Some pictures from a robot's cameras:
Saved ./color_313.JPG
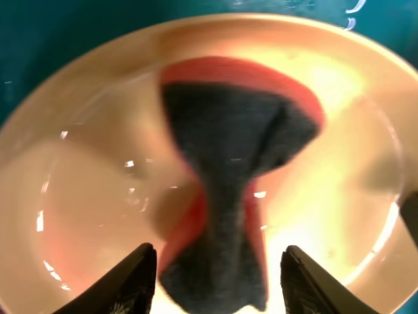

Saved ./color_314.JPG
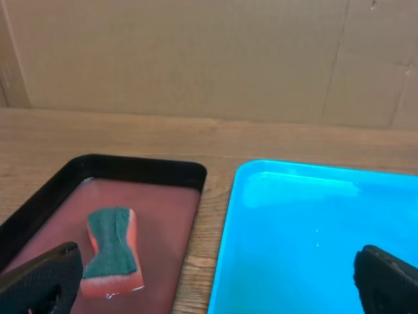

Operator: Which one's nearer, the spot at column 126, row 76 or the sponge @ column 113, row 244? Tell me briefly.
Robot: Closer: the sponge @ column 113, row 244
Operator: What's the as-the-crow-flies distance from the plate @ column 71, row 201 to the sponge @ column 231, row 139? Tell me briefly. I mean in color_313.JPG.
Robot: Approximately 7.7cm.
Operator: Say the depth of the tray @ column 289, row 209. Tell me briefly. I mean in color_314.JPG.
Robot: It's 35.9cm away.
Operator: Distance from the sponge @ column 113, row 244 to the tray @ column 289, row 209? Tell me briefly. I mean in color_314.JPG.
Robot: Roughly 21.2cm.
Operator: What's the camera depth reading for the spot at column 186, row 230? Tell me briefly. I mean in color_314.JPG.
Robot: Depth: 32.7cm.
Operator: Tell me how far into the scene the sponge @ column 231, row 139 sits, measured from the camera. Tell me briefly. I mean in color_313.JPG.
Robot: Around 7.7cm.
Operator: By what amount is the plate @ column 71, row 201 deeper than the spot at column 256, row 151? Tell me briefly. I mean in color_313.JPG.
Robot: That's about 3.9cm.
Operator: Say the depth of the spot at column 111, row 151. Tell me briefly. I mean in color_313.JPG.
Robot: About 10.8cm.
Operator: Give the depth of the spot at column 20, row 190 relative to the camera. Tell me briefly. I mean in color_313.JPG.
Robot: Around 11.0cm.
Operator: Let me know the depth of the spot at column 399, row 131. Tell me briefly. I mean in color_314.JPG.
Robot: 57.8cm or so.
